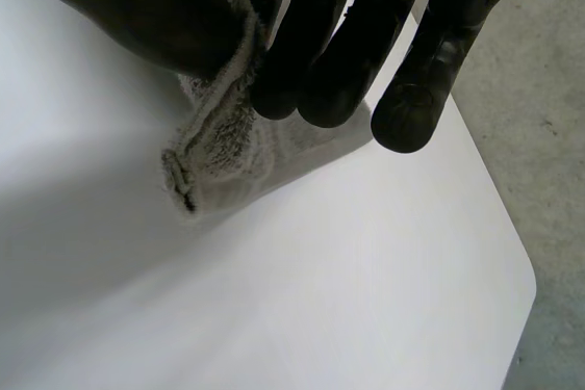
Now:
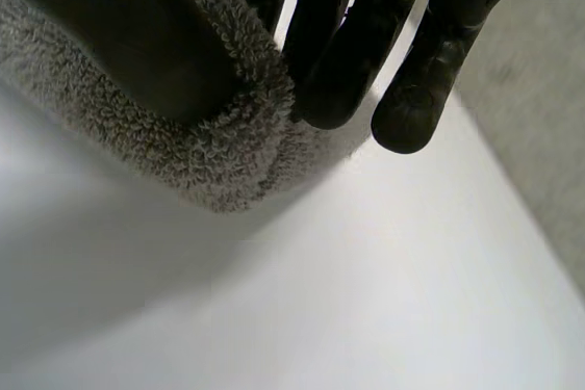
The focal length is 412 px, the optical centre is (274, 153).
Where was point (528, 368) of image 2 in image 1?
[439, 256]
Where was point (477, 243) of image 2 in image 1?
[414, 160]
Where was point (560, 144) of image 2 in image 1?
[506, 82]
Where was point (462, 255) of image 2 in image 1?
[397, 167]
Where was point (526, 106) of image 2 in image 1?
[481, 47]
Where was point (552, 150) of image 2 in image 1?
[499, 88]
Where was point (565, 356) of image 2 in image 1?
[478, 254]
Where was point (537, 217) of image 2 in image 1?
[481, 148]
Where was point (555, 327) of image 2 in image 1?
[475, 233]
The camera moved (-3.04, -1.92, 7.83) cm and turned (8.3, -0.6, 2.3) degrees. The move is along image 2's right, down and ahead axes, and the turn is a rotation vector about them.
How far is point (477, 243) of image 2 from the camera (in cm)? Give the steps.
Same point in image 1: (414, 160)
Lens distortion: small
Corrected for the turn = (414, 160) rotated by (-8.3, 0.6, -2.3) degrees = (422, 215)
Parallax in x = 422 - 477 = -55 px
Pixels from centre = 422 - 274 = 148 px
Depth = (focal length · move right - pixels from centre · move ahead) / parallax = (412 · (-3.04) - 148 · 7.83) / (-55) = (-1252.48 - 1158.84) / (-55) = -2411.32 / (-55) = 43.8 cm
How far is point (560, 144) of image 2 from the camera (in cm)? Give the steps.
Same point in image 1: (506, 82)
Lens distortion: small
Corrected for the turn = (506, 82) rotated by (-8.3, 0.6, -2.3) degrees = (506, 133)
Parallax in x = 506 - 560 = -54 px
Pixels from centre = 506 - 274 = 232 px
Depth = (focal length · move right - pixels from centre · move ahead) / parallax = (412 · (-3.04) - 232 · 7.83) / (-54) = (-1252.48 - 1816.56) / (-54) = -3069.04 / (-54) = 56.8 cm
